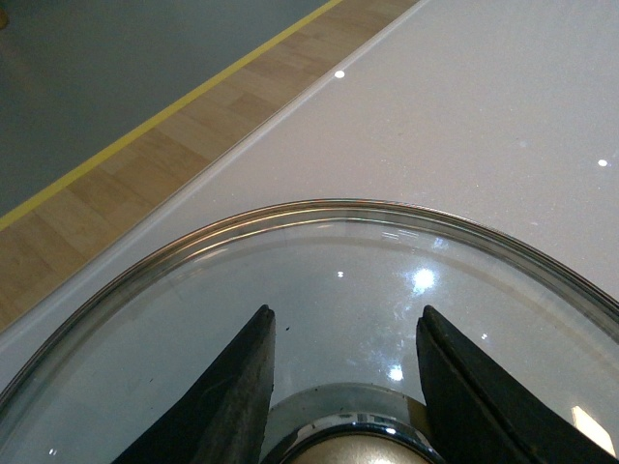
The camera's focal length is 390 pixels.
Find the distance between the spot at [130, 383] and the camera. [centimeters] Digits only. 15
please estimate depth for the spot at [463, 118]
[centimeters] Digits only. 22
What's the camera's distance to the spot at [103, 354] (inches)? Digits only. 6
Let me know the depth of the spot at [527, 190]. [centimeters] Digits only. 18
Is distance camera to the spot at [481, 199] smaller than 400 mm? yes
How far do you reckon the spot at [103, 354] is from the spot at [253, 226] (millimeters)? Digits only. 83
